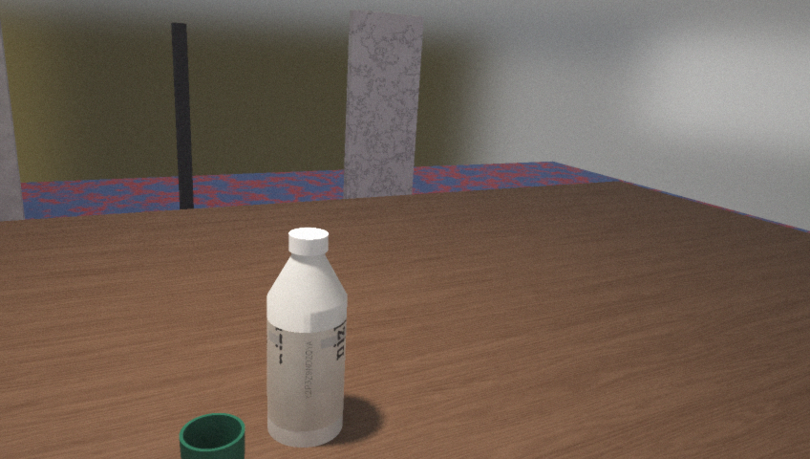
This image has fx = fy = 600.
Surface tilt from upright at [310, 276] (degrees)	29
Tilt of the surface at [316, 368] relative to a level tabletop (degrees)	90
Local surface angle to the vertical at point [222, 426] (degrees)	1
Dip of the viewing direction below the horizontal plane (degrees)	17
